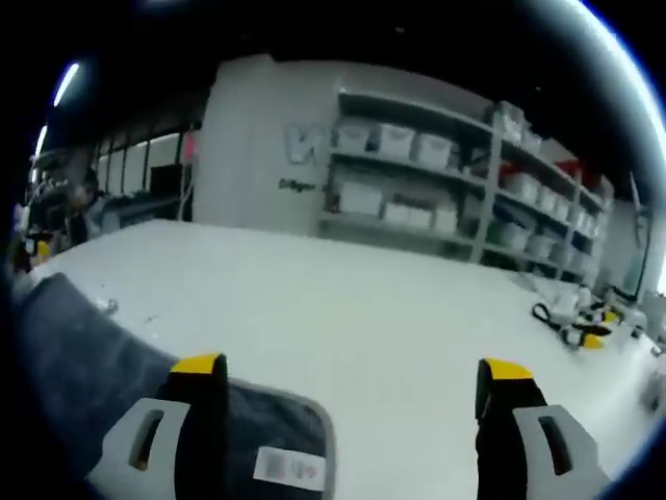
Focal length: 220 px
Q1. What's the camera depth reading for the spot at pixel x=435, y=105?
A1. Roughly 1.97 metres.

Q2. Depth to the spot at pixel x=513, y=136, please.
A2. Roughly 1.51 metres.

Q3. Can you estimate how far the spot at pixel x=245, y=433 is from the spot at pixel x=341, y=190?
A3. Roughly 1.98 metres.

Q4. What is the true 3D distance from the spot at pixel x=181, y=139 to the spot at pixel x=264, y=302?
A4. Roughly 4.00 metres.

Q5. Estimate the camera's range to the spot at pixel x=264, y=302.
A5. Roughly 0.33 metres.

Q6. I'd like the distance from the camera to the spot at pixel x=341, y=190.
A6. Roughly 1.94 metres.

